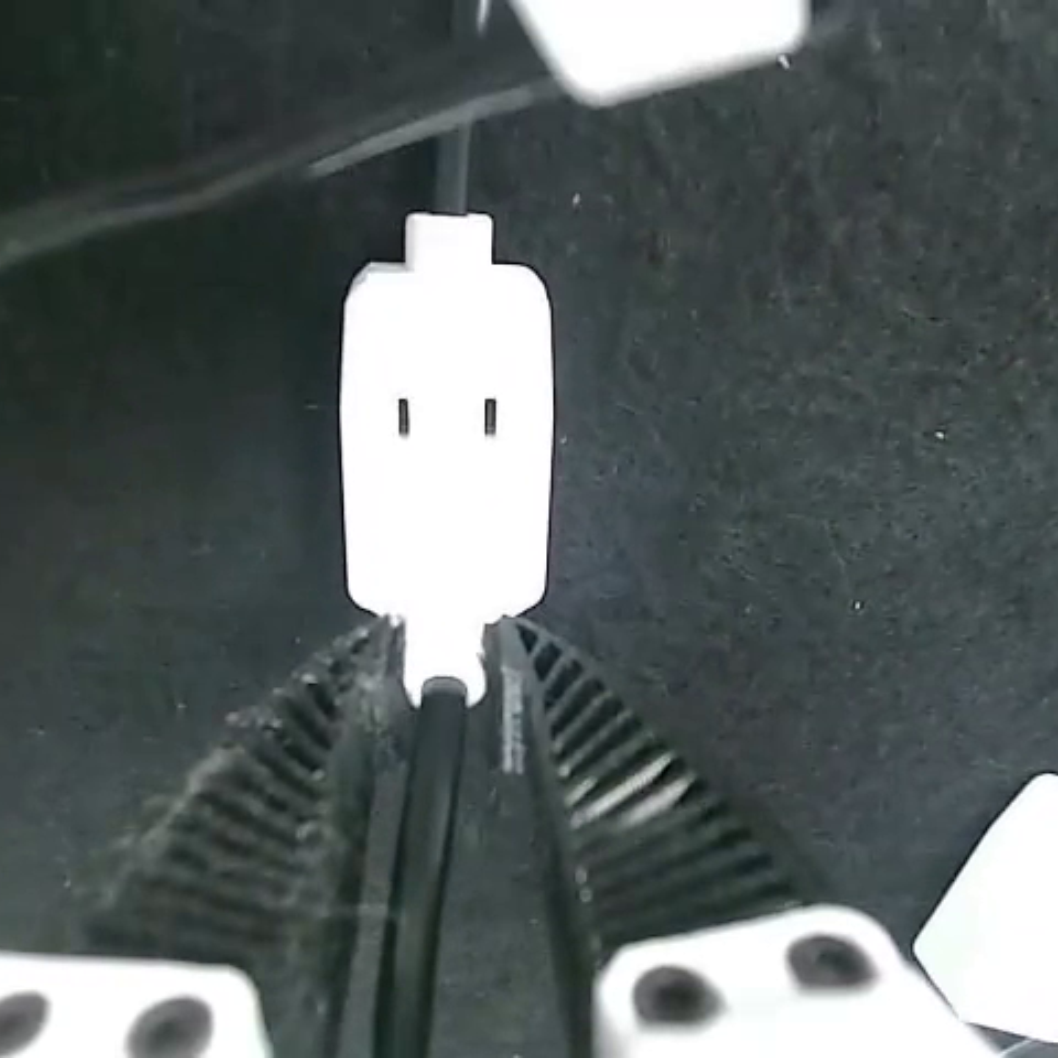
### open gripper how much for the white outlet socket @ (448, 430)? [centimetres]
about 3 cm

### The white outlet socket @ (448, 430) length? [centimetres]
about 6 cm

### What's the distance from my viewpoint to the white outlet socket @ (448, 430)? [centimetres]
about 13 cm

